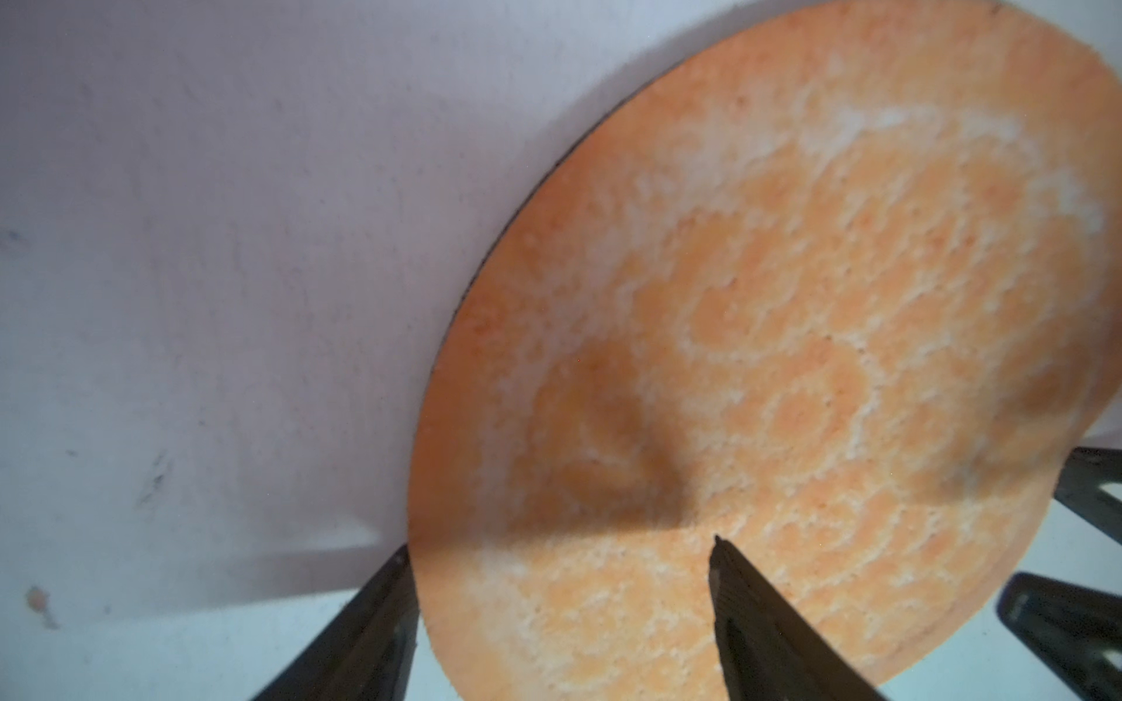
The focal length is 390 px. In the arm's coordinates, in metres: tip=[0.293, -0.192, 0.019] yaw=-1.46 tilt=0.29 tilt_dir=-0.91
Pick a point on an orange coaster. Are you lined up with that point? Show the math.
Orange coaster: at (785, 332)
Going straight down, the gripper lands at: (560, 566)
Offset right in the picture ≈ 0.050 m
Offset up in the picture ≈ 0.053 m
Picture right, in the arm's axes = (cos(yaw), sin(yaw)) = (cos(-1.46), sin(-1.46)) = (0.111, -0.994)
Picture up, in the arm's axes = (-sin(yaw), cos(yaw)) = (0.994, 0.111)
Move = offset right · picture right + offset up · picture up = 0.050 · (0.111, -0.994) + 0.053 · (0.994, 0.111) = (0.058, -0.044) m
Goal = tip + move = (0.293, -0.192) + (0.058, -0.044) = (0.351, -0.236) m
Distance to move = √(0.058² + (-0.044)²) = 0.073 m
Lined up (within 0.02 m)? 0.073 ≥ 0.02, so no
